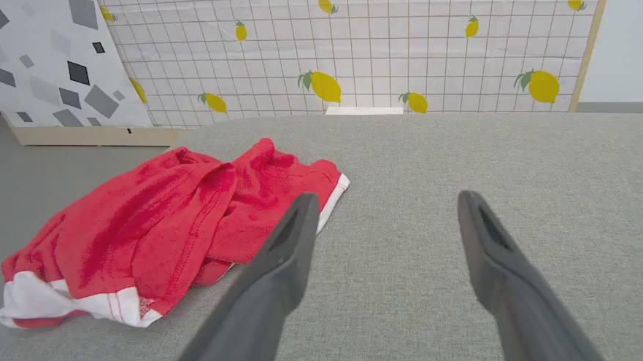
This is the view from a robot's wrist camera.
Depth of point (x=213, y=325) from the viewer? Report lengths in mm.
69mm
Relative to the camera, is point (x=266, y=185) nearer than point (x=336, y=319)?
No
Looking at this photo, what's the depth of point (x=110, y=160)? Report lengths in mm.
1233mm
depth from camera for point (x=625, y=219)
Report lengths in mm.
256mm
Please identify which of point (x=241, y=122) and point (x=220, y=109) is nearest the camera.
Point (x=241, y=122)
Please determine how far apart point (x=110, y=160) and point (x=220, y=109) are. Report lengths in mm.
425mm
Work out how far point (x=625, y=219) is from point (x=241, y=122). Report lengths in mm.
469mm
